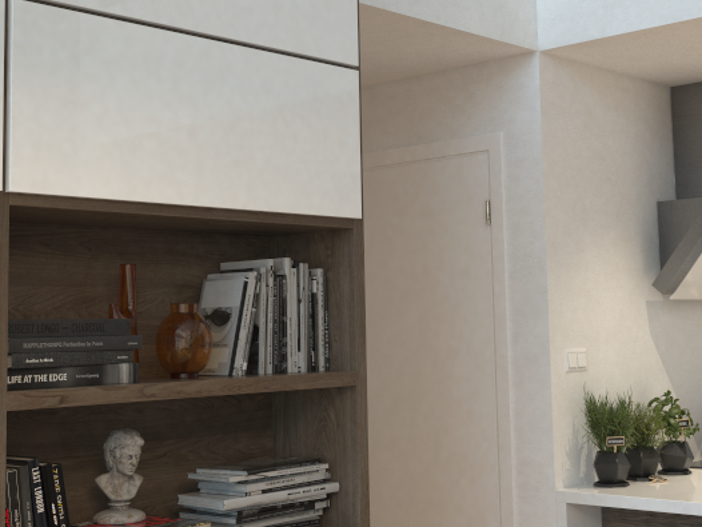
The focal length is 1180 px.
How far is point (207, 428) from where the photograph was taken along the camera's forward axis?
3026 millimetres

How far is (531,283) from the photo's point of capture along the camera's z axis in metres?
4.22

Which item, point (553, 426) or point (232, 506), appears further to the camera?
point (553, 426)

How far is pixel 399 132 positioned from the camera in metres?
4.67

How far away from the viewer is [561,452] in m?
4.17

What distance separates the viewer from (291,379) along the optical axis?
281 centimetres

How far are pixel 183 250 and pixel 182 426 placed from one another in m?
0.44

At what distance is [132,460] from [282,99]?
0.90 m

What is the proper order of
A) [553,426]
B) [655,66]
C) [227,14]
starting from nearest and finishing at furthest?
[227,14] → [553,426] → [655,66]

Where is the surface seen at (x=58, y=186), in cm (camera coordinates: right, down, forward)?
(-58, -15, 236)

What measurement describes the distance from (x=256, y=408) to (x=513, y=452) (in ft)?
4.62

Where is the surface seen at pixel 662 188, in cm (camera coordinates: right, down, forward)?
(128, -31, 481)

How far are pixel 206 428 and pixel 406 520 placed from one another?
1.77 meters

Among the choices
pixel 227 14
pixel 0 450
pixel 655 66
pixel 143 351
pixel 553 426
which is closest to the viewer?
pixel 0 450

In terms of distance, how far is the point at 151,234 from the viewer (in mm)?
2929

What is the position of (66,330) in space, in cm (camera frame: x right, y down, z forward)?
(-58, 13, 244)

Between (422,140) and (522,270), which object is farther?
(422,140)

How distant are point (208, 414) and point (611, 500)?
1.60 meters

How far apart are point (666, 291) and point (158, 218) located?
2579 millimetres

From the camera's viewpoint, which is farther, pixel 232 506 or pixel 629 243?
pixel 629 243

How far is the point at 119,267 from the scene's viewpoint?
285cm

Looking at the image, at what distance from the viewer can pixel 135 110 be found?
2.50 metres

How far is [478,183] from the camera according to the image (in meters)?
4.39
